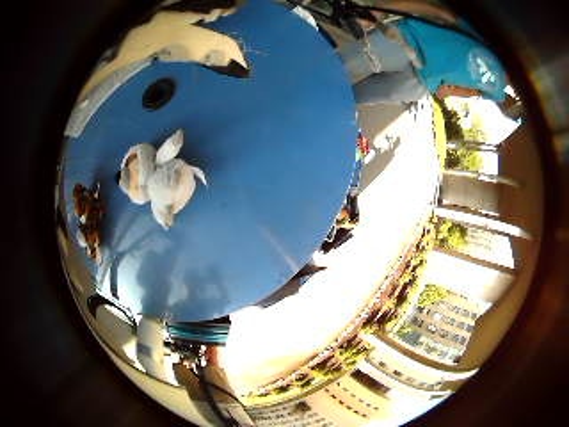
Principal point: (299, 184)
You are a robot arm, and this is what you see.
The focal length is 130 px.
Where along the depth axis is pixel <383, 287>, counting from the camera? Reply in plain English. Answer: Looks like 3.02 m.
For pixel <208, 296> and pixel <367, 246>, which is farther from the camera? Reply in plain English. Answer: Farther: pixel <367, 246>
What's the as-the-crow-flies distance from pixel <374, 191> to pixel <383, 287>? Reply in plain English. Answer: Straight line: 3.18 m.
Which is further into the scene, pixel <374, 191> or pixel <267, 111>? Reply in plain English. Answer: I'd go with pixel <374, 191>.
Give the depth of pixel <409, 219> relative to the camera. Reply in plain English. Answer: 3.40 m or so.
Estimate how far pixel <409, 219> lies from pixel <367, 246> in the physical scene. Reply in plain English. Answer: ~2.55 m
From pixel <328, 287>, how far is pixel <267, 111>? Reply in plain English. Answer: Looks like 2.30 m.
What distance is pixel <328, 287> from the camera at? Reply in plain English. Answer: Approximately 1.82 m.
